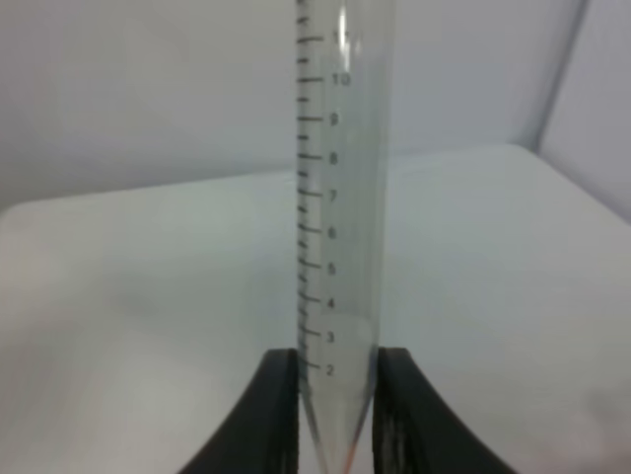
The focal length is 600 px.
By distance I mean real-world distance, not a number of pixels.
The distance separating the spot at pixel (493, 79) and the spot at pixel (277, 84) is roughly 24.2 cm.
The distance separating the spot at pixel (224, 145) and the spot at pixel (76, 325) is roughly 25.4 cm.
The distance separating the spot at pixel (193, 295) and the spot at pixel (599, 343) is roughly 31.2 cm.
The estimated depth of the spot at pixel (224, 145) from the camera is 61.7 cm.
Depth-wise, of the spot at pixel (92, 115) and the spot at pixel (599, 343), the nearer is the spot at pixel (599, 343).
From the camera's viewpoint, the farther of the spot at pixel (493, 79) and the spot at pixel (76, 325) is the spot at pixel (493, 79).
